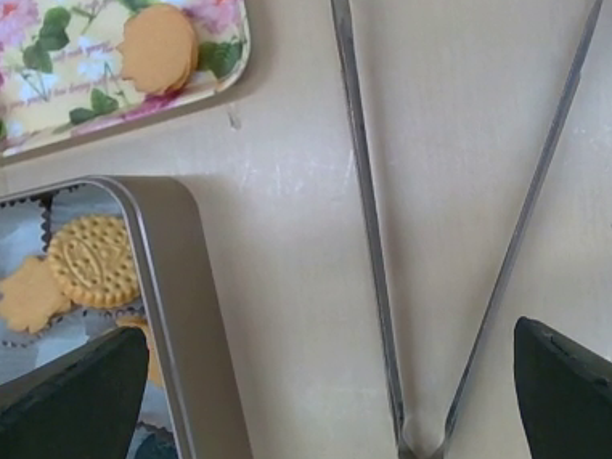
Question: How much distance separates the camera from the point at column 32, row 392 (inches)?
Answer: 4.0 in

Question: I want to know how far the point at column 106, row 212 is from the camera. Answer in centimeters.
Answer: 32.4 cm

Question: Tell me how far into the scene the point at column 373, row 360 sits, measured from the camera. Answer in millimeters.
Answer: 300 mm

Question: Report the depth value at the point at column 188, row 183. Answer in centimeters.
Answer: 32.3 cm

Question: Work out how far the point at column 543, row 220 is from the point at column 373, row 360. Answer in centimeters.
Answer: 10.2 cm

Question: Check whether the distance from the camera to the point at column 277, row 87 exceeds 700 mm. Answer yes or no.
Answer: no

